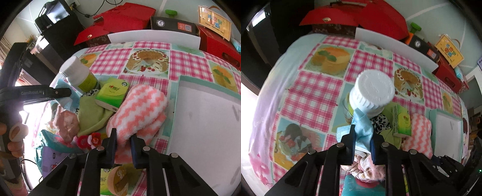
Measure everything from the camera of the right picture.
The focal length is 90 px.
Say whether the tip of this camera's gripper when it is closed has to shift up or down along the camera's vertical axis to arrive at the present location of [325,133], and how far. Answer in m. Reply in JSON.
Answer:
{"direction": "down", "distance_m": 0.025}

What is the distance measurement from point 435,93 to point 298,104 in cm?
43.5

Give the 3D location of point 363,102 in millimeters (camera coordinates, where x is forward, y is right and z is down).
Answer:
(105, 3, -1)

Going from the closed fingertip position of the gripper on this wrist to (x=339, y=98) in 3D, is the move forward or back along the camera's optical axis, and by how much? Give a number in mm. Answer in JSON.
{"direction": "forward", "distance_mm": 66}

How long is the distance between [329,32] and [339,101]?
0.464 m

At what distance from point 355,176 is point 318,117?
0.135 meters

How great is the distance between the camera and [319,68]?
208mm

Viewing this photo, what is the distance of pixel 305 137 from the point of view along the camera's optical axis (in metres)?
0.153

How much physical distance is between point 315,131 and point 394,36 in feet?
1.304

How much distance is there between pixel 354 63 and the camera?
234 millimetres

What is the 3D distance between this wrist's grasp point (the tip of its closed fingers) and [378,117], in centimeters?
5.8

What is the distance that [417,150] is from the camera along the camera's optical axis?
0.472ft

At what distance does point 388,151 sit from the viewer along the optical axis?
0.224ft

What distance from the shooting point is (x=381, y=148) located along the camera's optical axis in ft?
0.251

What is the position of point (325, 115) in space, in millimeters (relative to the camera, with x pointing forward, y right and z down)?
(179, -73, 25)

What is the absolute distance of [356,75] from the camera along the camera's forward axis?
0.223 metres

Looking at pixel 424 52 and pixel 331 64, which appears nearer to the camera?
pixel 331 64

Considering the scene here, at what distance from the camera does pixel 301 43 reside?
0.749 ft

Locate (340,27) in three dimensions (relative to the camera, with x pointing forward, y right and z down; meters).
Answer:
(0.360, -0.109, -0.404)

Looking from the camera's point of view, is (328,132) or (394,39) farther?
(394,39)

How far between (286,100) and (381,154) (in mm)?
218

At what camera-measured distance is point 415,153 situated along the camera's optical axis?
63 millimetres

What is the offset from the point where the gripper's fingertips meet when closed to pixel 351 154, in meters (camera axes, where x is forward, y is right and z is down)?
(-0.061, -0.008, 0.008)

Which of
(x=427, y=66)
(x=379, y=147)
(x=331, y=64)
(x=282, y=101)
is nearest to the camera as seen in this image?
(x=379, y=147)

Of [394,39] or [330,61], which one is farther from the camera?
[394,39]

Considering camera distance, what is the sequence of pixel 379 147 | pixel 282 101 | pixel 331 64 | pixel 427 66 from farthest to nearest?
pixel 427 66, pixel 331 64, pixel 282 101, pixel 379 147

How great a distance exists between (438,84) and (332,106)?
1.351 feet
